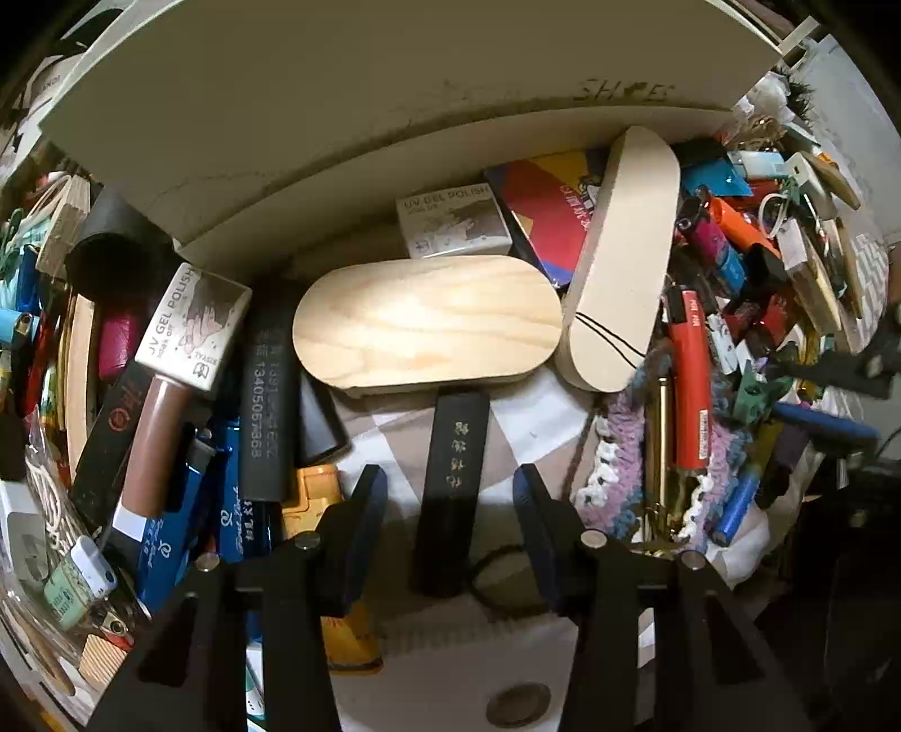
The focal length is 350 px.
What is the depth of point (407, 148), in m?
0.091
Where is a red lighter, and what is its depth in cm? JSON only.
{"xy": [690, 383], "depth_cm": 9.9}
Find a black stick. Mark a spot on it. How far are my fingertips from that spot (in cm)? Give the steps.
Where the fingertips would meet: at (446, 475), depth ≈ 13.1 cm
Black stick: at (451, 479), depth ≈ 11.1 cm
Ahead = object depth - fingertip depth = 11.1 - 13.1 = -2.0 cm
Right of the fingertips ≈ 0.2 cm
Down from the fingertips ≈ -0.4 cm
Straight-line distance = √(ahead² + right² + down²) = √((-2.0)² + 0.2² + (-0.4)²) = 2.0 cm
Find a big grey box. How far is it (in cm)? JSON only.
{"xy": [395, 90], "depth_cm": 6.7}
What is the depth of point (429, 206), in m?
0.116
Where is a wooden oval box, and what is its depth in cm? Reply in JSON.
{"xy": [428, 321], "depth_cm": 10.6}
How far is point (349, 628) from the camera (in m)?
0.087
